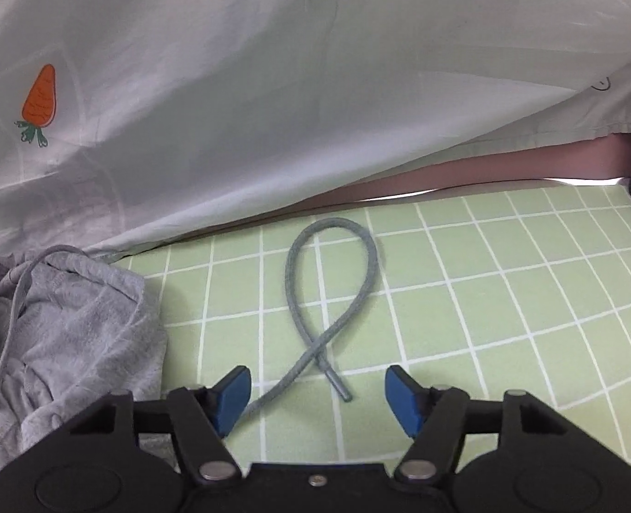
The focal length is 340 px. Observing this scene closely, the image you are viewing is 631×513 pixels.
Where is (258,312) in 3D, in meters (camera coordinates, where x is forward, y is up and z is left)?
(0.203, -0.033, 0.035)

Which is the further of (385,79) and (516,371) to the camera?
(385,79)

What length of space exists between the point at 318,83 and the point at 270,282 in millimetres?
125

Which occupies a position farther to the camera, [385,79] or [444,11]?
[385,79]

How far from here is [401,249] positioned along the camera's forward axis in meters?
0.22

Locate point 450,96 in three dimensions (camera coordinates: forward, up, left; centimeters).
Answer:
(18.6, 10.1, -8.3)

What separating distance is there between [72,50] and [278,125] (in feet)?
0.46

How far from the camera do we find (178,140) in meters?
0.20

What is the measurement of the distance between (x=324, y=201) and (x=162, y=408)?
19.3cm

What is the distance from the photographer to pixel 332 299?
201 mm

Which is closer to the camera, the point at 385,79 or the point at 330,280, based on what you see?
the point at 385,79

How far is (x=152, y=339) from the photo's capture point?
177 millimetres

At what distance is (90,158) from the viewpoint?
0.639 ft

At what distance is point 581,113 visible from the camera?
200 mm

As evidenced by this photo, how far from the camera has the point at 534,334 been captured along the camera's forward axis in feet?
0.53

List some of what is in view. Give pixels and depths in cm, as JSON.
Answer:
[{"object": "hood", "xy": [65, 327], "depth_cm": 20.1}, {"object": "sheet", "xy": [520, 318], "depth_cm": 17.1}, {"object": "grey drawstring", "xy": [327, 299], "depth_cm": 20.2}]

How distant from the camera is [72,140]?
0.594 ft

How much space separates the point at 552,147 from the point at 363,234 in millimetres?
180
